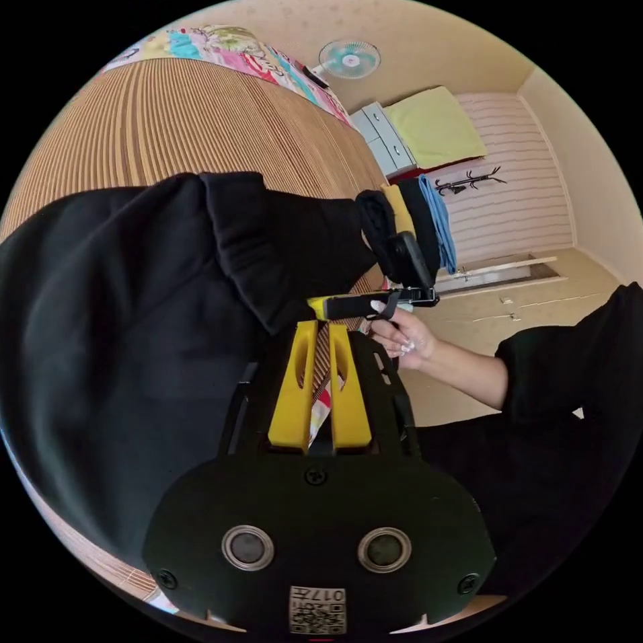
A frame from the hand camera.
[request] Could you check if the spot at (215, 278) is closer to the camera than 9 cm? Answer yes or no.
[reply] No
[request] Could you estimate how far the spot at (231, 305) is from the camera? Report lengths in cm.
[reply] Approximately 16.6 cm.
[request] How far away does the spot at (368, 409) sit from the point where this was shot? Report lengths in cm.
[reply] That's 7.1 cm.
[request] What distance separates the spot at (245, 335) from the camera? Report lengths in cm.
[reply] It's 17.3 cm away.
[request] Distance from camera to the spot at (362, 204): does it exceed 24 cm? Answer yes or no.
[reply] Yes
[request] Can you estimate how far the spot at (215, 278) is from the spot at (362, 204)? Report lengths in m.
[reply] Just about 0.480 m.
